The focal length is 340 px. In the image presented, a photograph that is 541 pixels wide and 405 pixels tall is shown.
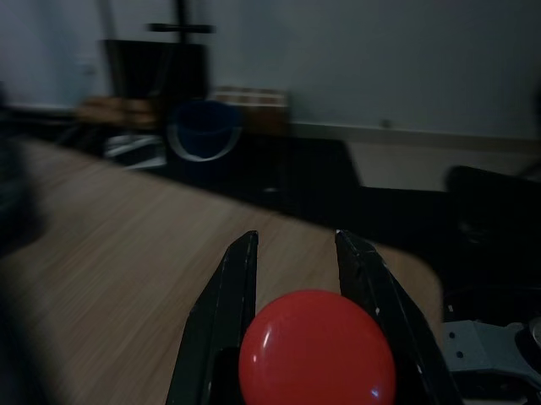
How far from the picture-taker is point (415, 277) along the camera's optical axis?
28.3 centimetres

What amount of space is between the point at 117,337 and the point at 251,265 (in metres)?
0.16

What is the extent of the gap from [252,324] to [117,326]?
0.573 ft

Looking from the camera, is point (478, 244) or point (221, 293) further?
point (478, 244)

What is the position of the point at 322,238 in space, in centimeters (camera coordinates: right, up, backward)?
(4.5, -2.9, -29.6)

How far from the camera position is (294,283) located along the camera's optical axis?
250 mm

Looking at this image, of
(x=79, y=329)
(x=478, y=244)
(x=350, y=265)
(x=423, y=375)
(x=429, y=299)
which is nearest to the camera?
(x=423, y=375)

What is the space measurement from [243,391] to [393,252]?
26.1 centimetres

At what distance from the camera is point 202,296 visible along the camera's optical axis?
0.08m

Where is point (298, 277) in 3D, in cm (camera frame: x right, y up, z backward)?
(2.2, -5.4, -25.5)

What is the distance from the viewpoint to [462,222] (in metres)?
0.91

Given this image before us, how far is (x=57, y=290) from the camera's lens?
0.22m

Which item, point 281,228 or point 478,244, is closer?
point 281,228

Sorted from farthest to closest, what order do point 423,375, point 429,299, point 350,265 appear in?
point 429,299, point 350,265, point 423,375

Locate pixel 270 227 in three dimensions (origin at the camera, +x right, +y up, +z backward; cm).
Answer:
(0.1, -1.9, -29.5)

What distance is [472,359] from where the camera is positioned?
0.950 feet

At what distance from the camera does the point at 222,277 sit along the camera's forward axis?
7.9 centimetres

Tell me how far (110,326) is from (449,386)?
0.20m

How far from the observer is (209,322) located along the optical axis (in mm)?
69

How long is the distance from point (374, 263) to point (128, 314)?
181 mm

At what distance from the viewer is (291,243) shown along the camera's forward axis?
0.28m

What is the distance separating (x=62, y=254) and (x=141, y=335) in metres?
0.09

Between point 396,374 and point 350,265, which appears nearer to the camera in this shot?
point 396,374
